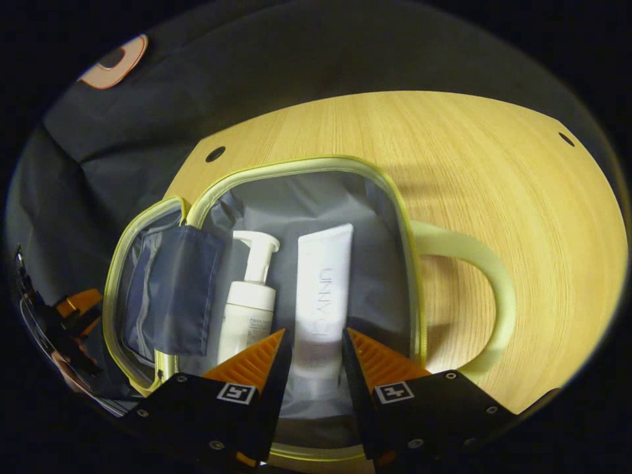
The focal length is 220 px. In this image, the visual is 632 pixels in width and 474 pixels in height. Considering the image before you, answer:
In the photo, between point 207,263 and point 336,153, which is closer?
point 207,263

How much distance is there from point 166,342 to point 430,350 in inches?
9.13

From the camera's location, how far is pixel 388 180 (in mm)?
138

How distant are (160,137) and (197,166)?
203mm

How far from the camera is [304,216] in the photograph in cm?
22.0

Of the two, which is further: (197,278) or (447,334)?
(197,278)

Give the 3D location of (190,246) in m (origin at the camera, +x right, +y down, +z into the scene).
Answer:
(-0.127, 0.010, 0.188)

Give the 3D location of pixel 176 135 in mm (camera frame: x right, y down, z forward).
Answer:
(-356, -299, 394)

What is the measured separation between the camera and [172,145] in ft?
1.409

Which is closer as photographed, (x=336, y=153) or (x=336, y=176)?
(x=336, y=176)

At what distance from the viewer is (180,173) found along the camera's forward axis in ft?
1.322

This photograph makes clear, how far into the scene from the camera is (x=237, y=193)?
21.1cm

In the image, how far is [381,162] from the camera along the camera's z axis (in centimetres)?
23.4

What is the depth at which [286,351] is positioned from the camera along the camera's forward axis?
117 mm

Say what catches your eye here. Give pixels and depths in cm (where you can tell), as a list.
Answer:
- pale yellow suitcase (297,166): 17.1 cm
- white tube (324,276)
- white pump bottle (248,309): 15.8 cm
- wooden table (482,171): 18.7 cm

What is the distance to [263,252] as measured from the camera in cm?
19.0

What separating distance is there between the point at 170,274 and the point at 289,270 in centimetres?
12.1

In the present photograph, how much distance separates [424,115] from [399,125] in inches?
2.37
